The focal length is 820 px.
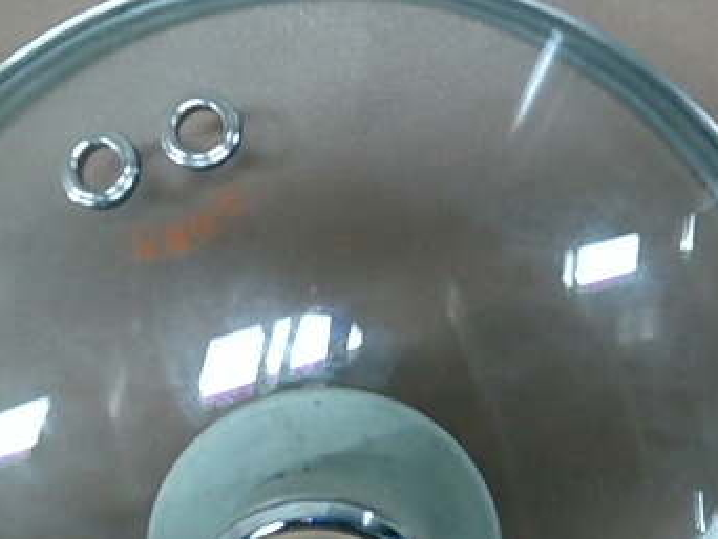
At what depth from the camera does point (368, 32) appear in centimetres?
17.6

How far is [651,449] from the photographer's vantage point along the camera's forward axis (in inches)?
7.47

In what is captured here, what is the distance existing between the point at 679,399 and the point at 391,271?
2.92 inches

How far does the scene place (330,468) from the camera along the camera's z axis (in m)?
0.16

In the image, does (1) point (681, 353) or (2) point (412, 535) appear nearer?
(2) point (412, 535)

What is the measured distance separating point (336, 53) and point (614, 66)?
59 mm

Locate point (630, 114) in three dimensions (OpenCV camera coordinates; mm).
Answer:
(59, -33, 177)

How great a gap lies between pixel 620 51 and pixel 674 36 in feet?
0.04

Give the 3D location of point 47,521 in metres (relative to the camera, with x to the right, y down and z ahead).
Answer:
(-0.075, 0.061, 0.194)

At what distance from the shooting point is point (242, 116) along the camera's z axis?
177 mm

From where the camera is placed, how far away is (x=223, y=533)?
0.14m

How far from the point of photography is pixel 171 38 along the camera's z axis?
0.578ft

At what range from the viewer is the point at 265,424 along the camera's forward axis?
0.17 meters

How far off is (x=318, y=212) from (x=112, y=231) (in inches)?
1.82

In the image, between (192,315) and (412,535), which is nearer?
(412,535)

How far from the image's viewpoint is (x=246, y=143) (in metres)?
0.18

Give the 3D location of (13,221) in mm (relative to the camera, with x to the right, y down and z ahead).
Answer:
(-77, -11, 183)

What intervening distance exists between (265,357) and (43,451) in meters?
0.06

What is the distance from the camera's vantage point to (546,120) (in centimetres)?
17.8

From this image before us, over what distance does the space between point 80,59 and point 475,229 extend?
0.09m

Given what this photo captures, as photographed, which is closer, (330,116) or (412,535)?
(412,535)
